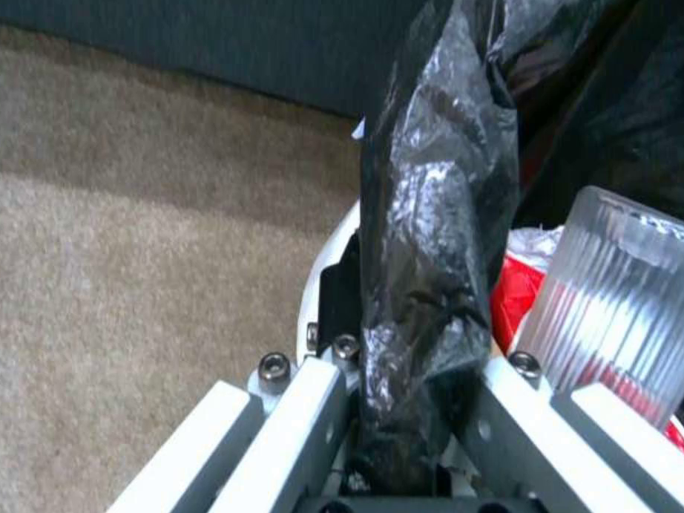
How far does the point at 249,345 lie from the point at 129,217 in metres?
0.173

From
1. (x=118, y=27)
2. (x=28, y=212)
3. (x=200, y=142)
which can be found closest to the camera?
(x=118, y=27)

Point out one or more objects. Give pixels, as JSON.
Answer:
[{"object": "ribbed clear bottle", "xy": [622, 305]}]

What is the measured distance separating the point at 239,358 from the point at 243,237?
109 millimetres

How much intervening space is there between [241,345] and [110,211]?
0.183 metres

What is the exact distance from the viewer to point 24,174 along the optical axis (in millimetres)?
380

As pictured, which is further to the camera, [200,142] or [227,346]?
[200,142]

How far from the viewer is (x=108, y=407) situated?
1.124ft

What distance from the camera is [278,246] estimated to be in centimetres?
44.6

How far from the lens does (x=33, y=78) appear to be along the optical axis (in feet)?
1.357

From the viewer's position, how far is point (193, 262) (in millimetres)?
409

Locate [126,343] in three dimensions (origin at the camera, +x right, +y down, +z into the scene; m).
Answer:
(-0.219, 0.066, 0.363)

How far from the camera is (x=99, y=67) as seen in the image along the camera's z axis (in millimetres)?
443

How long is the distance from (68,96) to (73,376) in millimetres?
249

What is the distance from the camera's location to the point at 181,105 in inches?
18.18

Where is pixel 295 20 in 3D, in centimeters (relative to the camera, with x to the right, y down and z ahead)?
(-3.0, -11.5, 23.5)

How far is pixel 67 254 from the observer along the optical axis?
0.370 m
